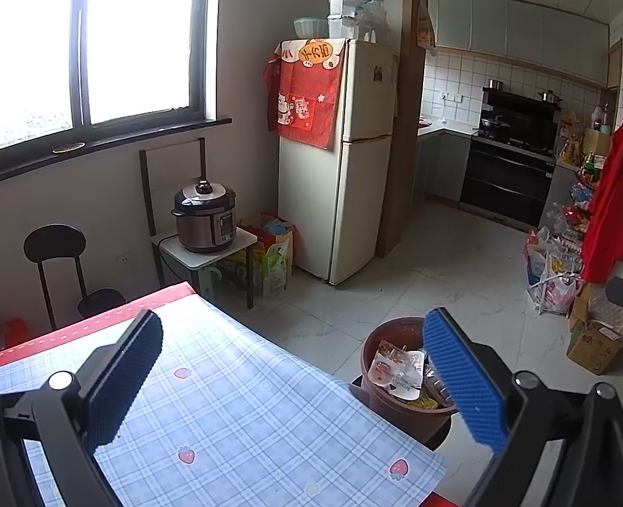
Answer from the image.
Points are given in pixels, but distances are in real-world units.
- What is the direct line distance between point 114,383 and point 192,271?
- 131.2 cm.
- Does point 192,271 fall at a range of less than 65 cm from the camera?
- No.
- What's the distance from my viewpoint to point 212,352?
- 55.0 cm.
